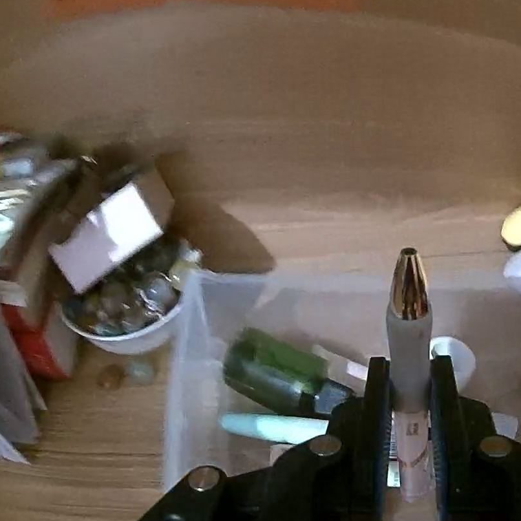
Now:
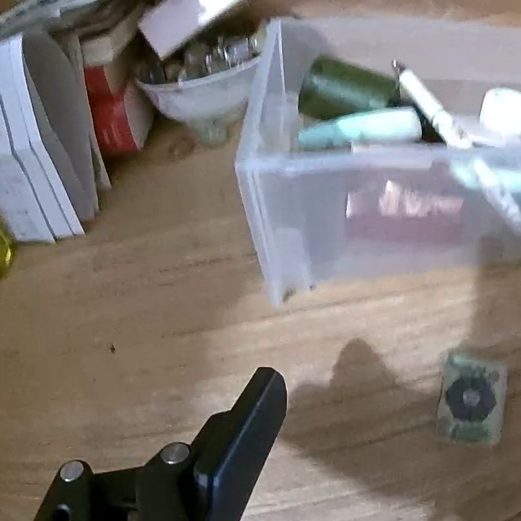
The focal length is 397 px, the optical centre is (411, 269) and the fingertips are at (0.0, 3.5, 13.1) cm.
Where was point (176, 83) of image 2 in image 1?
[94, 332]
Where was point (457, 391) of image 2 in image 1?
out of view
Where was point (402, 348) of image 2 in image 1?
out of view
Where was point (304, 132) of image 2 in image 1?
[226, 417]
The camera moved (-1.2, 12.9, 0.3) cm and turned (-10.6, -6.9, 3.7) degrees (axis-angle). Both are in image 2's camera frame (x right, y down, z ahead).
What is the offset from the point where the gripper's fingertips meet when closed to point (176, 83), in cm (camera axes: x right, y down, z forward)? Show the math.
Match in image 1: (94, 332)
Lens distortion: too large to triangulate
Depth ≈ 20.3 cm
Right of the camera ≈ -15.2 cm
Down from the camera ≈ -12.0 cm
From the fingertips = (right, down, depth) - fingertips = (-15.2, -12.0, 20.3) - (0.0, 3.5, 13.1) = (-15.2, -15.5, 7.2) cm
Between the fingers? no
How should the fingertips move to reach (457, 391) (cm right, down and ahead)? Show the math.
Match in image 1: out of view, so can't triangulate
Depth ≈ 15.5 cm
Right of the camera ≈ 1.9 cm
Down from the camera ≈ 5.0 cm
From the fingertips = (right, down, depth) - fingertips = (1.9, 5.0, 15.5) - (0.0, 3.5, 13.1) = (1.9, 1.5, 2.4) cm
Between the fingers? no
